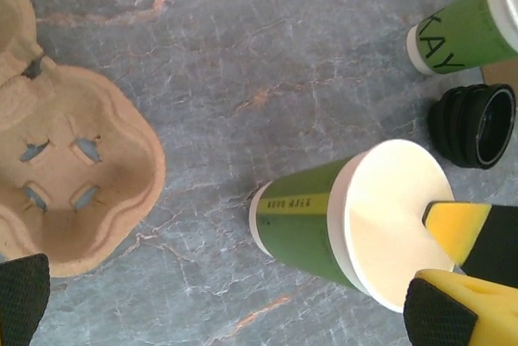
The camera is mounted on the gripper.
Could a small leftward step, from the camera's view, help line the gripper up with the black lid?
(A) yes
(B) no
(B)
To put the stacked cups at the image centre by sliding the object itself, should it move left or right?
(A) left
(B) right
(A)
